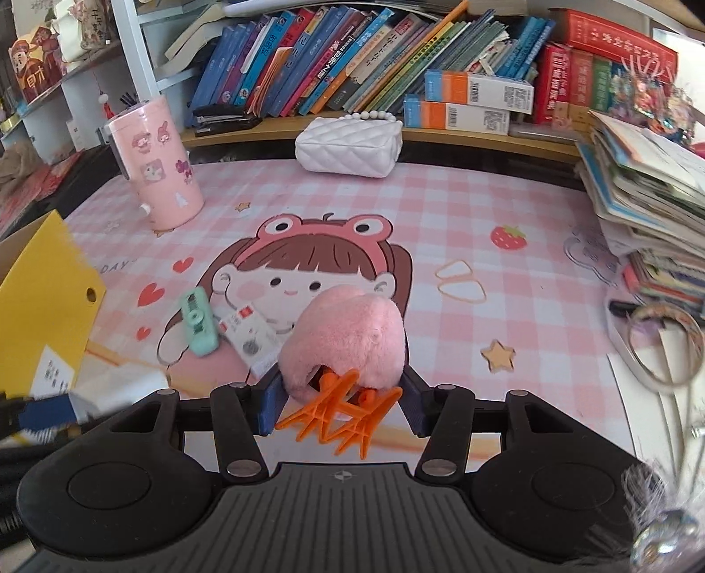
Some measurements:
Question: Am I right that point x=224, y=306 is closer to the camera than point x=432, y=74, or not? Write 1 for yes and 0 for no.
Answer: 1

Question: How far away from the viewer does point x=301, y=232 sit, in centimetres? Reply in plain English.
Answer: Depth: 33.9 centimetres.

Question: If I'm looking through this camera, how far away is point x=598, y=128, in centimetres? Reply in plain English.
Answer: Roughly 27.9 centimetres from the viewpoint.

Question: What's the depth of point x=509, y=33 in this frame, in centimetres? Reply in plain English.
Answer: About 33.5 centimetres from the camera.

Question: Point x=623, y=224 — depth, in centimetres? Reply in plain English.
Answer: It's 22.5 centimetres away.

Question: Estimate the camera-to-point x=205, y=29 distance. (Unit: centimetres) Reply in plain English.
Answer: 38.8 centimetres, roughly.

